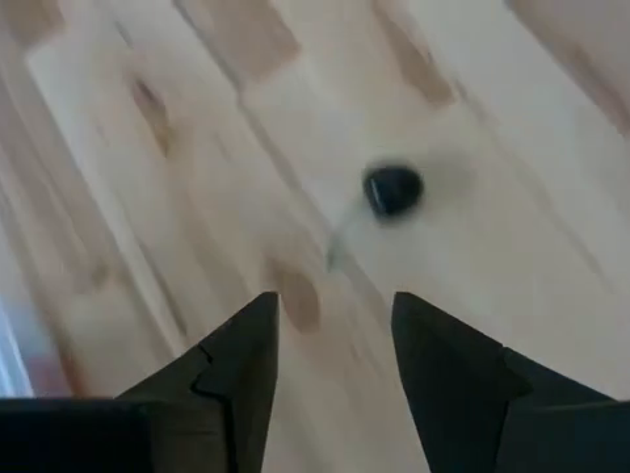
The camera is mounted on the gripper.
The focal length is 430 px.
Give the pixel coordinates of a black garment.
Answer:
Not in view.
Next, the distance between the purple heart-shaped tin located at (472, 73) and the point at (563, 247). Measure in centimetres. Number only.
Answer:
No purple heart-shaped tin in this image.
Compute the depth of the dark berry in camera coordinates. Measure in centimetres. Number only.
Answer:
19
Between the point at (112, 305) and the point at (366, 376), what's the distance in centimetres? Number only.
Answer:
13
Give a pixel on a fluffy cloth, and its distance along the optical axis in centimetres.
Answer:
Not in frame.
